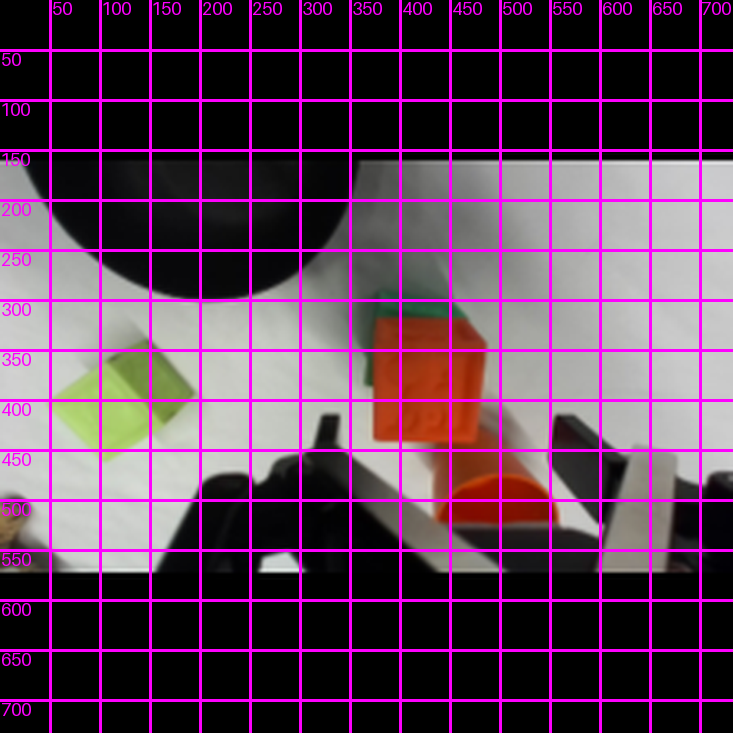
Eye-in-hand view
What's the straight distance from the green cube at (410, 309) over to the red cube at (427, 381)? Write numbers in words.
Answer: six centimetres
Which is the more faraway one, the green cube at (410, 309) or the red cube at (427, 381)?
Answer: the green cube
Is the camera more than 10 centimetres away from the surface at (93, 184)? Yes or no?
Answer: yes
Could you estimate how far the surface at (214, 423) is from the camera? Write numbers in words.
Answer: thirty-two centimetres
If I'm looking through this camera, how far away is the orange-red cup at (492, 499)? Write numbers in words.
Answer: thirty centimetres
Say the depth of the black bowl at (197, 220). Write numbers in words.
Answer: twenty-seven centimetres
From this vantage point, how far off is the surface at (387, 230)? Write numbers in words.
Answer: twenty-seven centimetres
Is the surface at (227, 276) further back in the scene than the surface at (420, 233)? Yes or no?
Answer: no
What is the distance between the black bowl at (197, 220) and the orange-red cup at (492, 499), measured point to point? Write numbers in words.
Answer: twenty-nine centimetres
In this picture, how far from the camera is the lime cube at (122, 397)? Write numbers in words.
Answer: twenty-six centimetres
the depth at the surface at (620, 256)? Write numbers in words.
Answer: twenty-eight centimetres
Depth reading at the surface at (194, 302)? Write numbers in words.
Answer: twenty-nine centimetres
